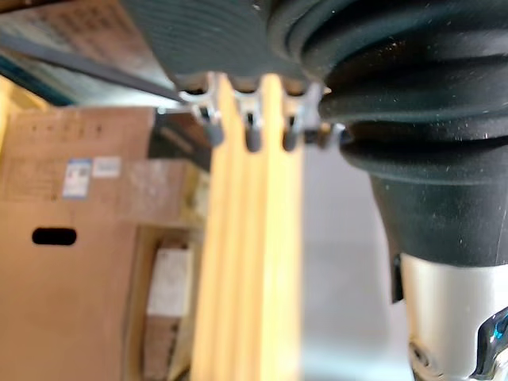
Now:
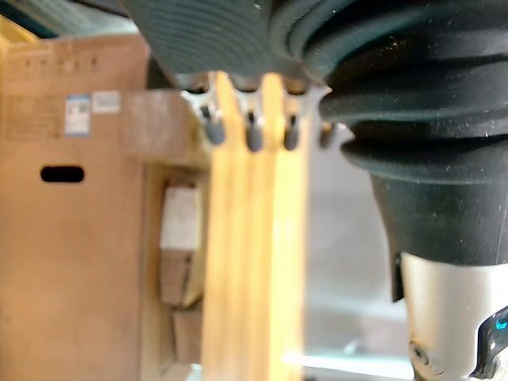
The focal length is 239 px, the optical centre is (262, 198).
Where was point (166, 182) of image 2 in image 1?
[158, 243]
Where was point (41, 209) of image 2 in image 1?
[27, 271]
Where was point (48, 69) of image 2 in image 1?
[53, 134]
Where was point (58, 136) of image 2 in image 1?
[55, 199]
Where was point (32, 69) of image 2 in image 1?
[38, 134]
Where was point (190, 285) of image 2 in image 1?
[176, 357]
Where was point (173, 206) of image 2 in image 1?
[164, 267]
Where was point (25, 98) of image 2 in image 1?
[27, 161]
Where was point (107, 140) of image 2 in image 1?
[103, 203]
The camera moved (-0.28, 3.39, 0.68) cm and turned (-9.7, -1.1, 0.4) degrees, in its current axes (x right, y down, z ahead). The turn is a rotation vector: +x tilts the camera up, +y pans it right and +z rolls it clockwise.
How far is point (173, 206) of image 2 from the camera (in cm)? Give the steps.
Match in image 1: (164, 267)
Lens distortion: small
Corrected for the turn = (164, 267) rotated by (9.7, 1.1, -0.4) degrees = (173, 225)
Shift in y = 225 - 206 = 19 px
Pixels from centre = 225 - 198 = 27 px
Depth = (focal length × move down - pixels from centre × move ahead) / shift = (239 × 3.39 - 27 × 0.68) / 19 = (810.21 - 18.36) / 19 = 791.85 / 19 = 41.7 cm
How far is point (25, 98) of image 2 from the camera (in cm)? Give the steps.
Match in image 1: (27, 161)
Lens distortion: small
Corrected for the turn = (27, 161) rotated by (9.7, 1.1, -0.4) degrees = (26, 121)
Shift in y = 121 - 98 = 23 px
Pixels from centre = 121 - 198 = -77 px
Depth = (focal length × move down - pixels from centre × move ahead) / shift = (239 × 3.39 - (-77) × 0.68) / 23 = (810.21 - (-52.36)) / 23 = 862.57 / 23 = 37.5 cm
